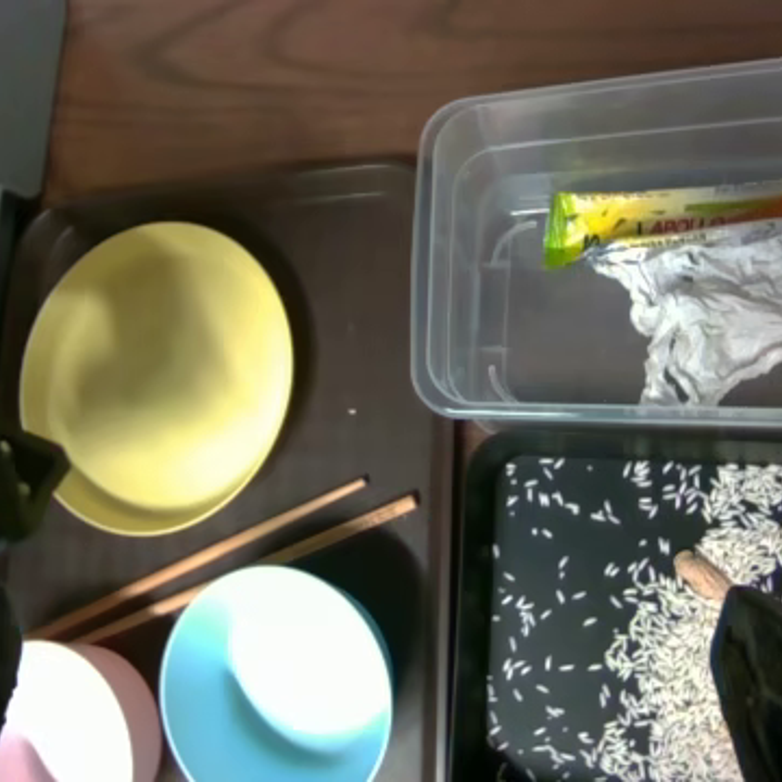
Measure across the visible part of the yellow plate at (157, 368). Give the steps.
Actual span: about 18.1 cm
Edges: (97, 246), (220, 508)
Span in pixels = sqrt((220 - 97)^2 + (508 - 246)^2) = 289 px
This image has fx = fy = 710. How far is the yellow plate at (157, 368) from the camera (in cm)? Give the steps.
Distance from the camera = focal length * actual span / span in pixels = 710 * 18.1 / 289 = 44.5 cm
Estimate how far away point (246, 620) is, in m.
0.379
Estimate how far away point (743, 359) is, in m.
0.313
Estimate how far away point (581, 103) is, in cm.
28.1
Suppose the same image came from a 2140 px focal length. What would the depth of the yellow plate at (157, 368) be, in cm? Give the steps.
Distance from the camera = focal length * actual span / span in pixels = 2140 * 18.1 / 289 = 134.0 cm
